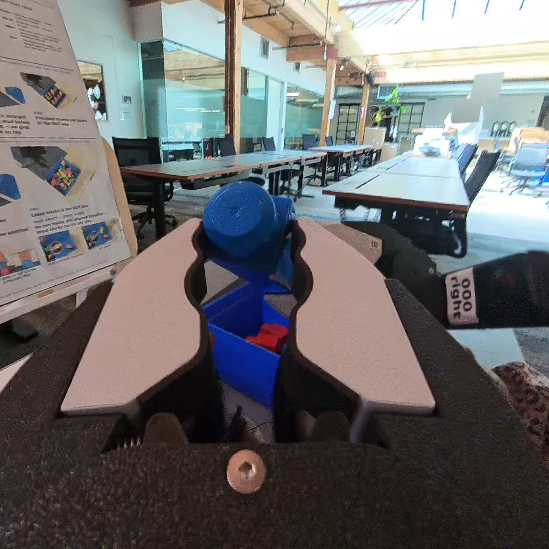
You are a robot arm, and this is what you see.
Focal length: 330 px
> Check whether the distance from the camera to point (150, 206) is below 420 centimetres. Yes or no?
Yes
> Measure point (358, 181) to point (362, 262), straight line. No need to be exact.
I get 238 centimetres.
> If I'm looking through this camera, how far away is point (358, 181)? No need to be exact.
About 232 centimetres from the camera.
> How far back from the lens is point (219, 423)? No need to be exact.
45 centimetres.
